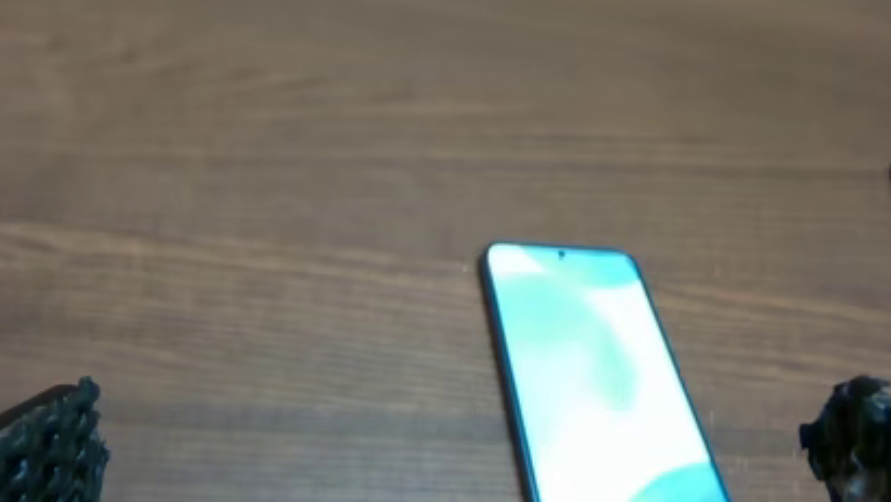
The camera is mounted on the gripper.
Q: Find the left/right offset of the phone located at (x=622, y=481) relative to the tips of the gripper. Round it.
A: 7 cm right
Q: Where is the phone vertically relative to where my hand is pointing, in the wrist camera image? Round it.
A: 13 cm down
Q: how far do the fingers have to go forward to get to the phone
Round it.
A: about 10 cm
